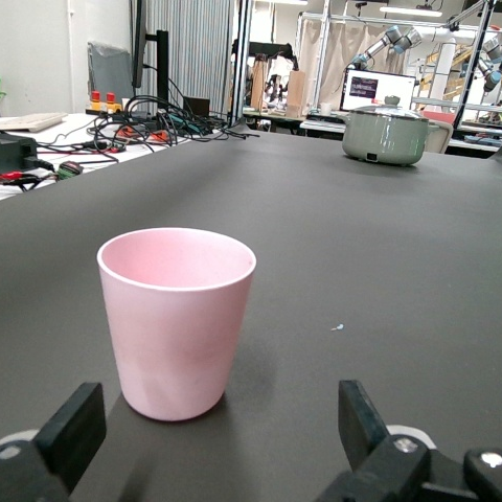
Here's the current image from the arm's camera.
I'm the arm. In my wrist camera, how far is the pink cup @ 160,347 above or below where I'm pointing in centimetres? Up: 2.0cm
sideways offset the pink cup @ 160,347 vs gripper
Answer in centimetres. Left: 2.9cm
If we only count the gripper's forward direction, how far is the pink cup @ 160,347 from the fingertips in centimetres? 1.5cm
